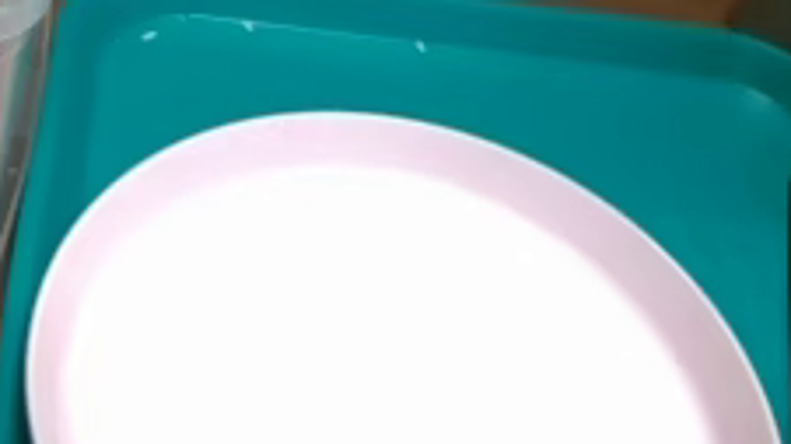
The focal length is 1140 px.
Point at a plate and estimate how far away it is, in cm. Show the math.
Position in the image: (404, 438)
Edges: (29, 398), (764, 398)
Size in the image = 764 - 29 = 735 px
True size ≈ 18.4 cm
Depth = focal length × true size / size in the image = 1140 × 18.4 / 735 = 28.5 cm
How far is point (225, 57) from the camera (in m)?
0.396
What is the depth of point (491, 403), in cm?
29.6
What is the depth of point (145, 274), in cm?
29.7
